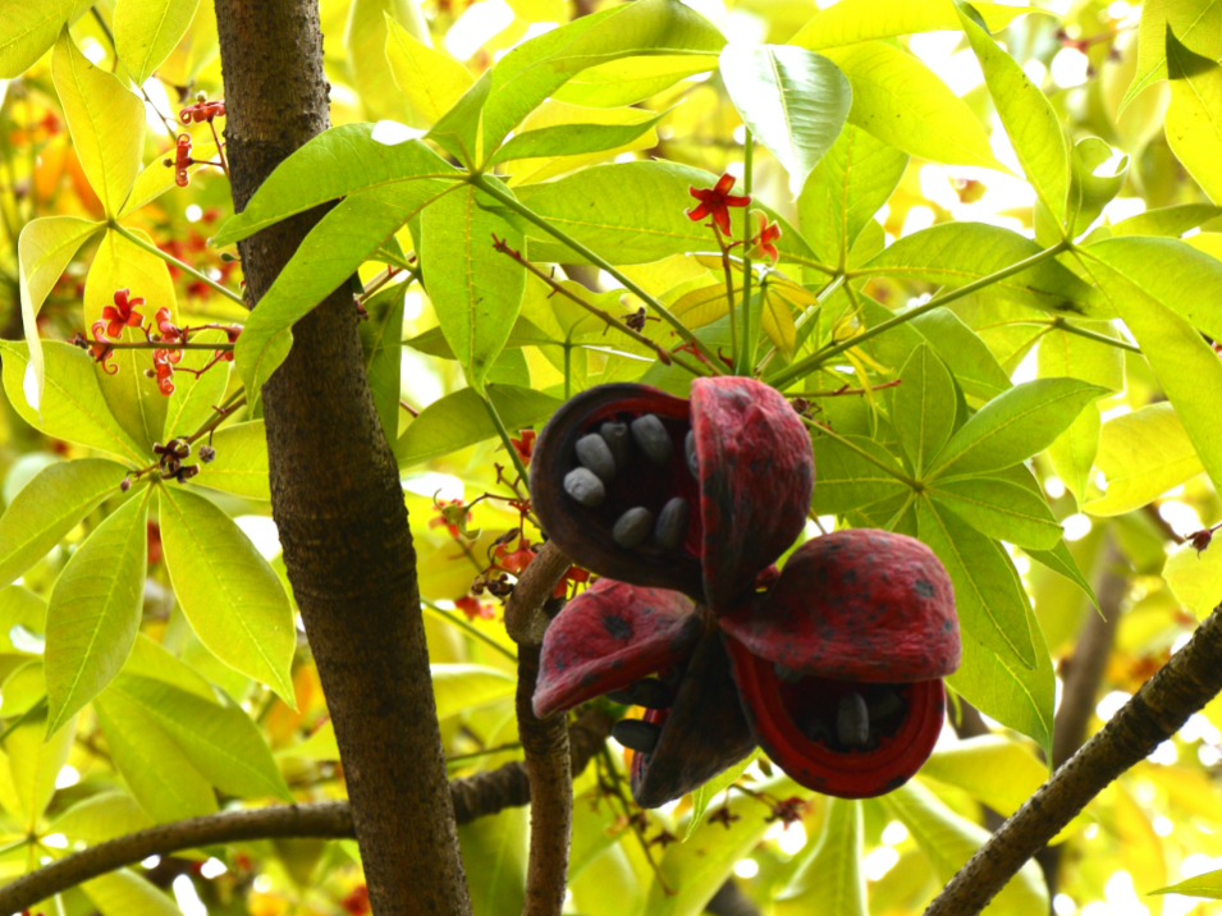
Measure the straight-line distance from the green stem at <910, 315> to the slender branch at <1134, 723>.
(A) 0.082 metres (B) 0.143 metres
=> B
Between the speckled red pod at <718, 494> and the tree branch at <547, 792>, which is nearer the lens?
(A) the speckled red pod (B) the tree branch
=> A
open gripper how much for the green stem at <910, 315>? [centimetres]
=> 0.3 centimetres
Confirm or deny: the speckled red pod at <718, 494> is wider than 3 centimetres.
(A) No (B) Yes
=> B
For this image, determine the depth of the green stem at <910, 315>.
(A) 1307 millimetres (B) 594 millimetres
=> B
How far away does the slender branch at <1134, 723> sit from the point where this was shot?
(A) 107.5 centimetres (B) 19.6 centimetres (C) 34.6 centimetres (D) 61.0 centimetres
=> D
